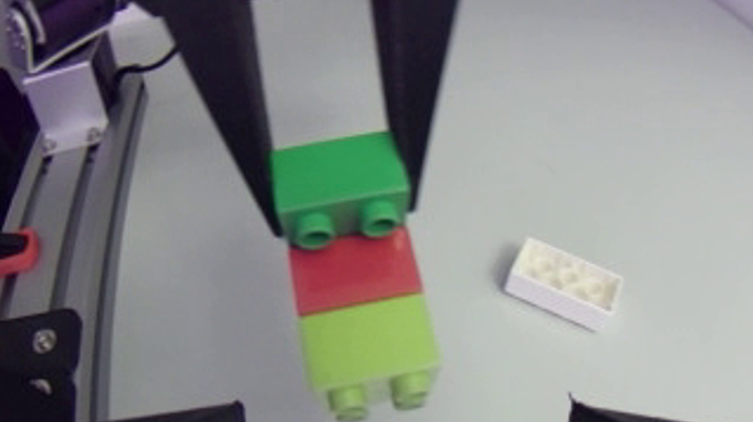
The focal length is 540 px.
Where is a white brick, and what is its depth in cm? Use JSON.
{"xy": [572, 277], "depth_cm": 30.6}
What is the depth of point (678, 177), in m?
0.406
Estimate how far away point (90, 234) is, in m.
0.280
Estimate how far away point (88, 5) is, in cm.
29.2
